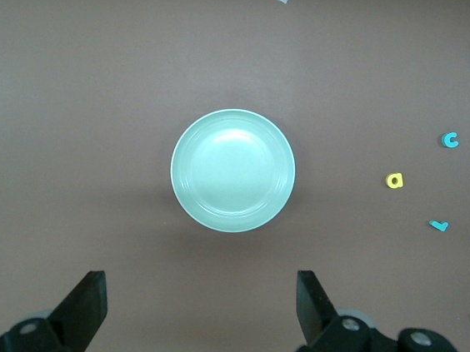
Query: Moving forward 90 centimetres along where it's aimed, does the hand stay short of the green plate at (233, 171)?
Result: no
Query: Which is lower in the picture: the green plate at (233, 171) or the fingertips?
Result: the fingertips
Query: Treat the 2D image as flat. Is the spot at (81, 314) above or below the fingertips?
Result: below
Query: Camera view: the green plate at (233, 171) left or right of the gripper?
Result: right
